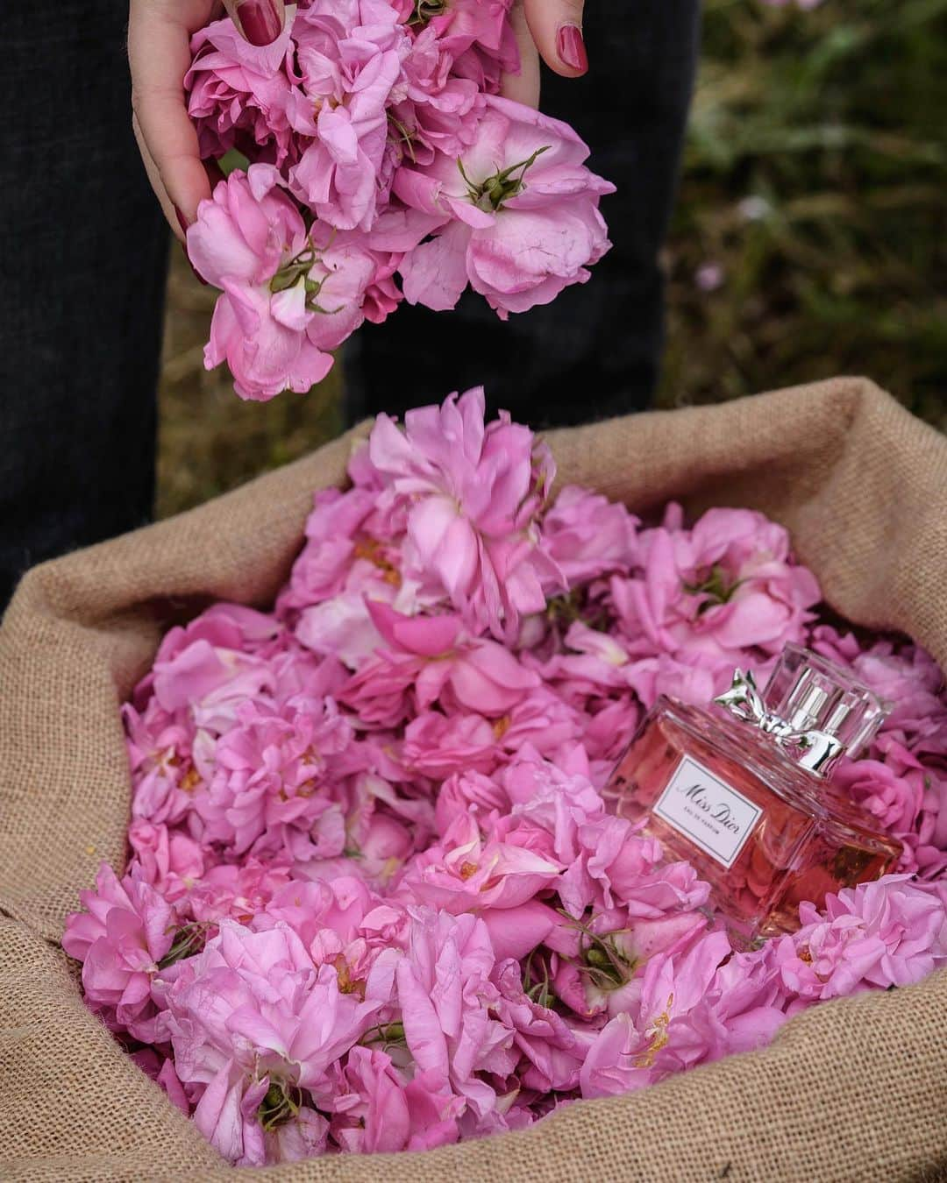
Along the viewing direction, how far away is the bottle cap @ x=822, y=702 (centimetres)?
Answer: 65.3 cm
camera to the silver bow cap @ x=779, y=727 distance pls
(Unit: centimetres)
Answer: 65.4 cm
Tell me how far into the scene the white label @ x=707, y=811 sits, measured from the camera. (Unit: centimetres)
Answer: 64.9 cm
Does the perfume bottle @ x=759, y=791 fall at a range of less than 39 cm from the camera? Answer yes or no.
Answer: No
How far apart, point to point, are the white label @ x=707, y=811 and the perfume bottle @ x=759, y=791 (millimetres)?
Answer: 18 mm
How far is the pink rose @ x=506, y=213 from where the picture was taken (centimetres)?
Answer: 59.4 cm
